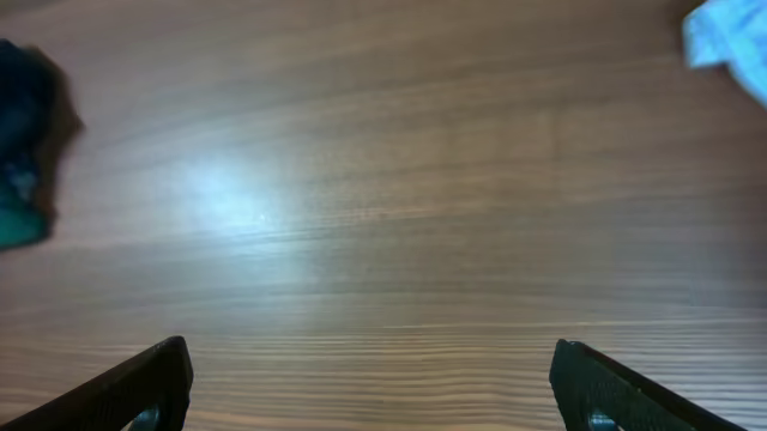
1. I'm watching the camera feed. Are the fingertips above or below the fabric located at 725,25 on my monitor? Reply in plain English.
The fingertips appear below the fabric located at 725,25 in the camera image.
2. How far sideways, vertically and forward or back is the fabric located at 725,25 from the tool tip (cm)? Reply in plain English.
To land the fingertips on the fabric located at 725,25, translate the gripper 30.9cm to the right, 8.2cm up and 31.7cm forward.
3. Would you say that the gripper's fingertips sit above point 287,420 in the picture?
Yes.
